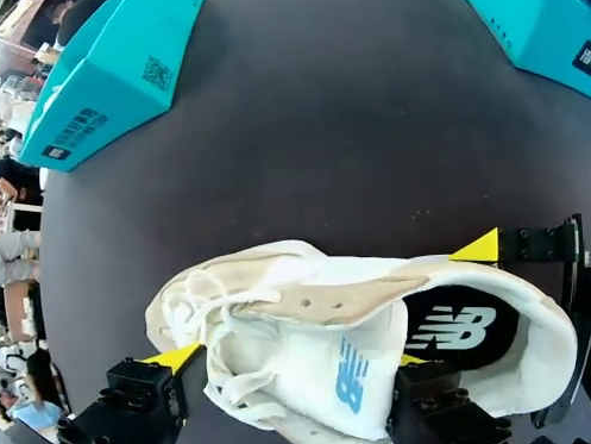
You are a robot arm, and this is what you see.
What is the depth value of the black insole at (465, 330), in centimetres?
Approx. 11.6 centimetres
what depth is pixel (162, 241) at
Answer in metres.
Approx. 0.246 metres
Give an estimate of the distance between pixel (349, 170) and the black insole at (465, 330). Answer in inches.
Approx. 5.6 inches
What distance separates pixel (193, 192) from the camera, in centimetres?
Approx. 24.0 centimetres
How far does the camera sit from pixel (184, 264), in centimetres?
Approx. 23.2 centimetres
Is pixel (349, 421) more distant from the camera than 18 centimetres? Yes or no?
No
